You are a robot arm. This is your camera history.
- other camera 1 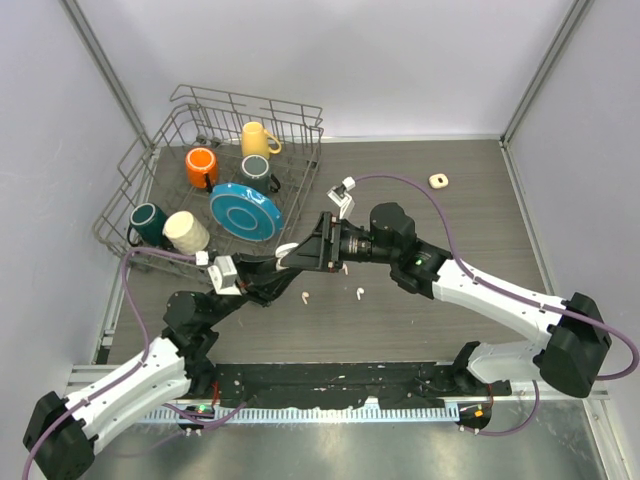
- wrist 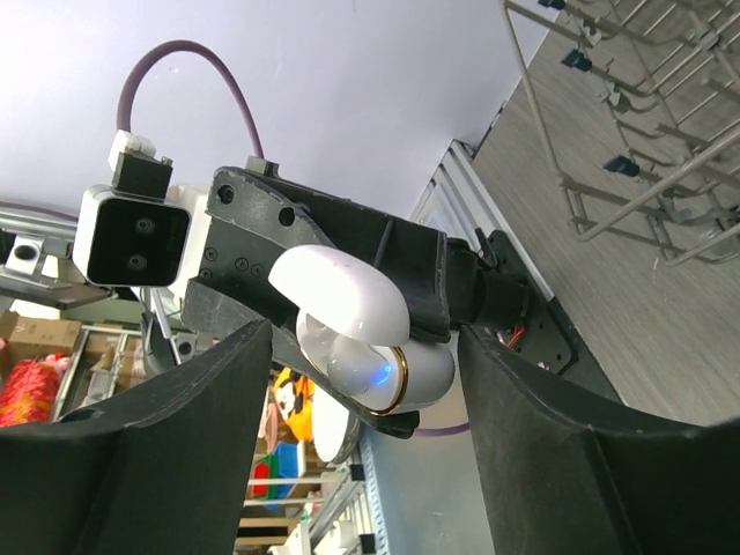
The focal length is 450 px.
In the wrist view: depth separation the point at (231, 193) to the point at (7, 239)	50.0 centimeters.
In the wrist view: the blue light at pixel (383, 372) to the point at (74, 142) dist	67.2 centimeters.
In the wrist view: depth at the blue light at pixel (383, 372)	11.7 centimeters.
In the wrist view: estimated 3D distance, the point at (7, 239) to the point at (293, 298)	78.1 centimeters.
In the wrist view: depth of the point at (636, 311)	37.2 centimeters.
